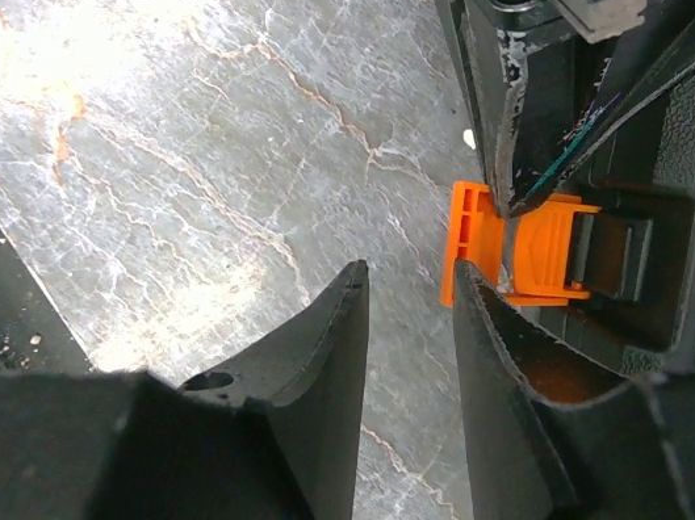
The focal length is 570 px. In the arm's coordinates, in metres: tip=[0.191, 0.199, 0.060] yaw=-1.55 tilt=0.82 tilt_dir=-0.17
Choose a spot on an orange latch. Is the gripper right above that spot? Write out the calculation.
Orange latch: pixel (544, 227)
Going straight down, the gripper lands at: (383, 242)
Error right in the image: about 0.042 m
Error up in the image: about 0.009 m
Image right, in the arm's axes = (cos(yaw), sin(yaw)) = (cos(-1.55), sin(-1.55)) = (0.021, -1.000)
Image up, in the arm's axes = (-sin(yaw), cos(yaw)) = (1.000, 0.021)
Move = error right * image right + error up * image up = 0.042 * (0.021, -1.000) + 0.009 * (1.000, 0.021) = (0.010, -0.042) m
New position = tip + move = (0.191, 0.199) + (0.010, -0.042) = (0.201, 0.157) m
Distance to move = sqrt(0.010^2 + (-0.042)^2) = 0.043 m
Lined up (within 0.02 m)? 0.043 >= 0.02, so no
